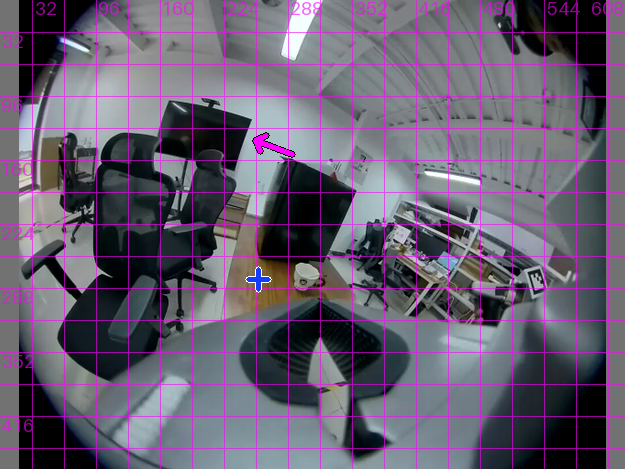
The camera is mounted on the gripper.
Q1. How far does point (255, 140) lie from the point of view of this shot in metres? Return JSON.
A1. {"value_m": 1.70}

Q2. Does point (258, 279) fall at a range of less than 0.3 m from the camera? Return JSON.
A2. {"value": false}

